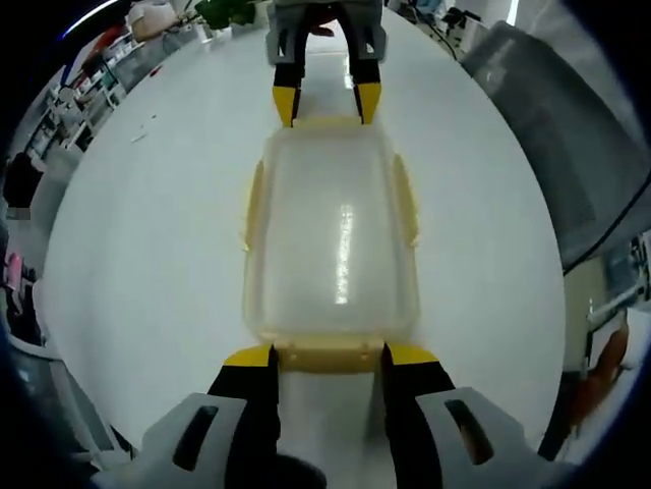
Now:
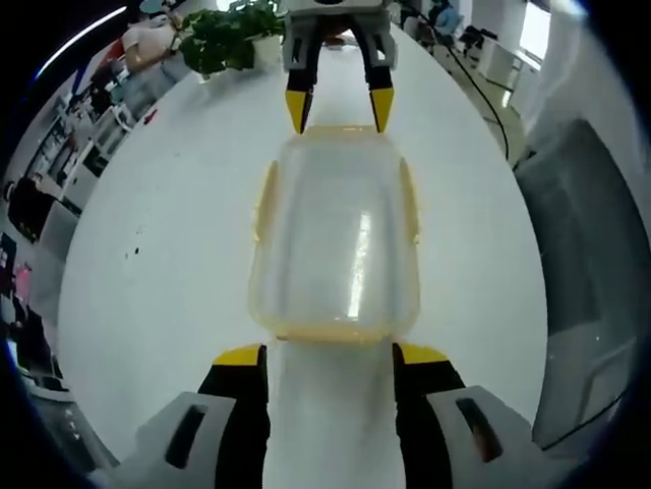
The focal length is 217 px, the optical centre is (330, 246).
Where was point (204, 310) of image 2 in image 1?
[217, 111]
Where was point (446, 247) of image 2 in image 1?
[398, 71]
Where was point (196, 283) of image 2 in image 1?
[212, 103]
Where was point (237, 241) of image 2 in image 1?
[249, 79]
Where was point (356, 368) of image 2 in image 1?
[339, 108]
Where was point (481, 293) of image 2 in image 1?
[432, 90]
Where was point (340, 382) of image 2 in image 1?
[326, 116]
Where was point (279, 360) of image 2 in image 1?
[275, 113]
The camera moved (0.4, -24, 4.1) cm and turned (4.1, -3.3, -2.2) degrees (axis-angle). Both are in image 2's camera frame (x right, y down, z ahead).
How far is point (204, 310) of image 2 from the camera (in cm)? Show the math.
Match in image 1: (217, 111)
Lens distortion: too large to triangulate
Depth by eye ≈ 20.0 cm
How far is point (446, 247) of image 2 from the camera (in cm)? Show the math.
Match in image 1: (398, 71)
Lens distortion: too large to triangulate
Depth by eye ≈ 20.4 cm
